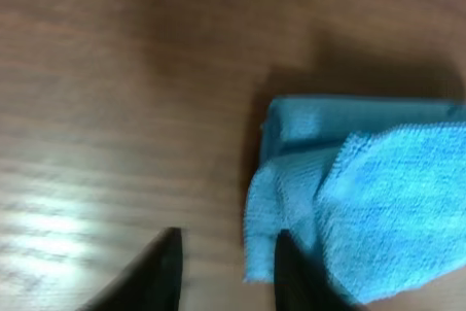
the blue cloth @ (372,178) lateral displacement from the jaws (millimeters): 75 to the right
camera-to-blue cloth distance (millimeters): 167
